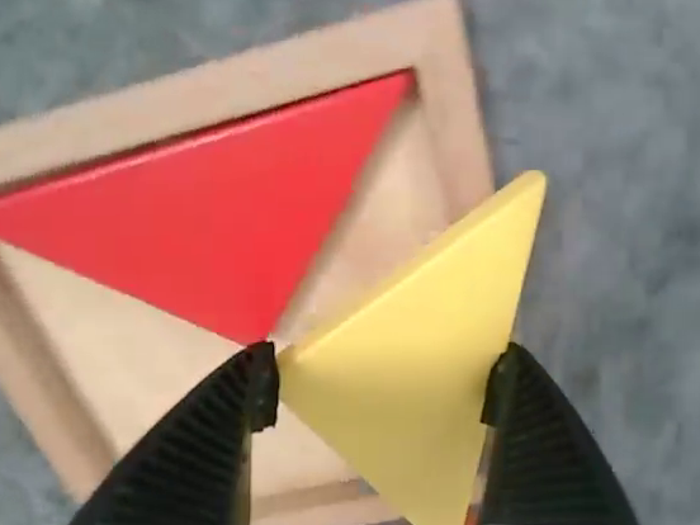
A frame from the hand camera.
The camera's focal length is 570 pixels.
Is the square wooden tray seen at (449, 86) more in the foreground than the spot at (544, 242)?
Yes
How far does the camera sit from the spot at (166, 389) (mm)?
146 mm.
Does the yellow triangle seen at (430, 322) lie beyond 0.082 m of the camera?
Yes
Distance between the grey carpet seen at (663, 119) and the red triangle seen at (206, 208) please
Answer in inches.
My estimate is 3.9 in.
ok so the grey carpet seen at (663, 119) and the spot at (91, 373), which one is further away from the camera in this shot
The spot at (91, 373), it's more distant.
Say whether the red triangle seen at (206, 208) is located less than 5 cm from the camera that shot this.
No
